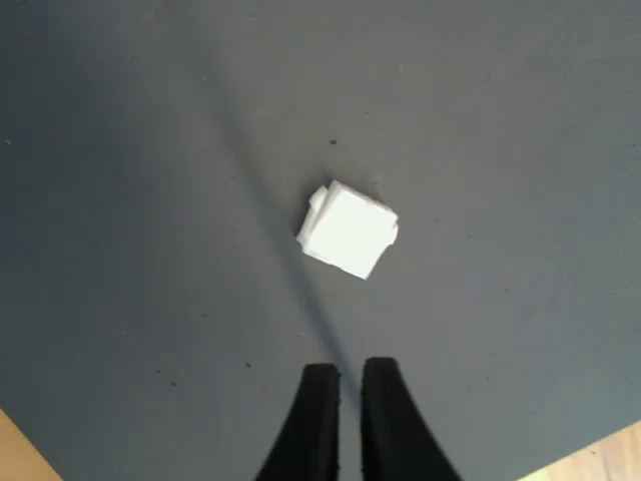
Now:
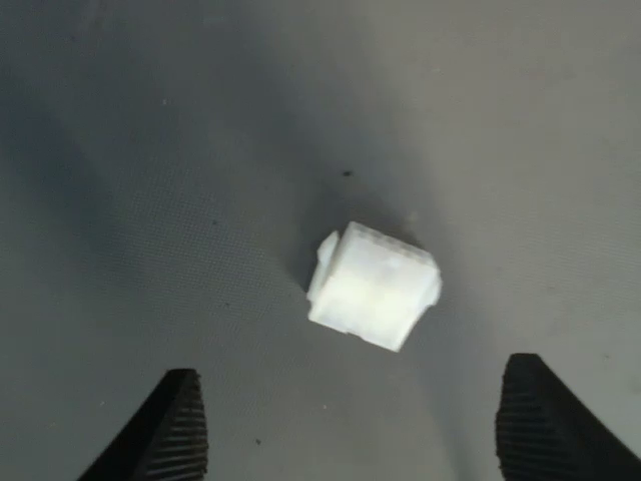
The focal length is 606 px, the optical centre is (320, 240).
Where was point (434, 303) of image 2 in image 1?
[392, 242]
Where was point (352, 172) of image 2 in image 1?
[337, 141]
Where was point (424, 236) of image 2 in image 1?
[385, 193]
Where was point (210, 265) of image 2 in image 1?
[224, 211]
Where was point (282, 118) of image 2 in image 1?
[290, 97]
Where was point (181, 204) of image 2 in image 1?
[207, 161]
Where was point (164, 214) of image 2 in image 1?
[192, 169]
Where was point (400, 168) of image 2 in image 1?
[371, 140]
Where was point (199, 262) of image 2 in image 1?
[216, 209]
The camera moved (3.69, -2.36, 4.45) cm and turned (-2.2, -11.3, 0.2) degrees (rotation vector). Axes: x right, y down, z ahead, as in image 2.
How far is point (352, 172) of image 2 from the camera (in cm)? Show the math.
Match in image 1: (337, 141)
Lens distortion: small
Corrected for the turn = (337, 141) rotated by (2.2, 11.3, -0.2) degrees = (459, 114)
Disparity in x = 459 - 352 = 107 px
Pixels from centre = 459 - 320 = 139 px
Depth = (focal length * move right - pixels from centre * move ahead) / disparity = (606 * 3.69 - 139 * 4.45) / 107 = (2236.14 - 618.55) / 107 = 1617.59 / 107 = 15.1 cm
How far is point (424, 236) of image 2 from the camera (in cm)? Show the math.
Match in image 1: (385, 193)
Lens distortion: small
Corrected for the turn = (385, 193) rotated by (2.2, 11.3, -0.2) degrees = (510, 166)
Disparity in x = 510 - 424 = 86 px
Pixels from centre = 510 - 320 = 190 px
Depth = (focal length * move right - pixels from centre * move ahead) / disparity = (606 * 3.69 - 190 * 4.45) / 86 = (2236.14 - 845.5) / 86 = 1390.64 / 86 = 16.2 cm
